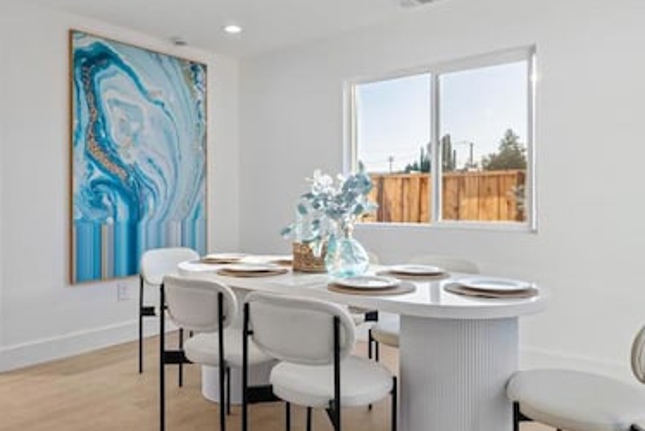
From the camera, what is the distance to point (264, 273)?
2.56 meters

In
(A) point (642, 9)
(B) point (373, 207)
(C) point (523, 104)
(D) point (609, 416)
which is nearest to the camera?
(D) point (609, 416)

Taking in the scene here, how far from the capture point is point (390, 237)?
4063 millimetres

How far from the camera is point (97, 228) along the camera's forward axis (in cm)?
397

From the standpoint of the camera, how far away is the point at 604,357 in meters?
3.11

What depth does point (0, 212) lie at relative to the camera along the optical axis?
3.44 meters

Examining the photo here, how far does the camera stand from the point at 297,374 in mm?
1968

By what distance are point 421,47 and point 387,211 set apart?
1.28 m

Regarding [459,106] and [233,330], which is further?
[459,106]

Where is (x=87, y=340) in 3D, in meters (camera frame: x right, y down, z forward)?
(-1.74, 0.92, 3.91)

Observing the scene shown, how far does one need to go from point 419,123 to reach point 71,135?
2.58m

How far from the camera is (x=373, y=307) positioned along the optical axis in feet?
6.30

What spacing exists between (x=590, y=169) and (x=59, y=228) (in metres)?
3.58

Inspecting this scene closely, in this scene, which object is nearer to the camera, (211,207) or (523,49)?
(523,49)

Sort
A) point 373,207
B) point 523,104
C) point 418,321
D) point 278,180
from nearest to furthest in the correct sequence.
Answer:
point 418,321
point 373,207
point 523,104
point 278,180

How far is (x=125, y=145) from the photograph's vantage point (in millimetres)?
4112

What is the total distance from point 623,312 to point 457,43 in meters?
2.04

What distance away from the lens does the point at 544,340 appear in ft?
10.9

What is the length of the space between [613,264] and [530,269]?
479mm

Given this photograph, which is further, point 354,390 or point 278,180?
point 278,180

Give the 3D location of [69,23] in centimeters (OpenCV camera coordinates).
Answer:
(-182, -139, 375)

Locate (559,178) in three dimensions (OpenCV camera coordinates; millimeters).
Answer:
(1477, -233, 3223)

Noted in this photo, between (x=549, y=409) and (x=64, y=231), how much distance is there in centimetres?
340
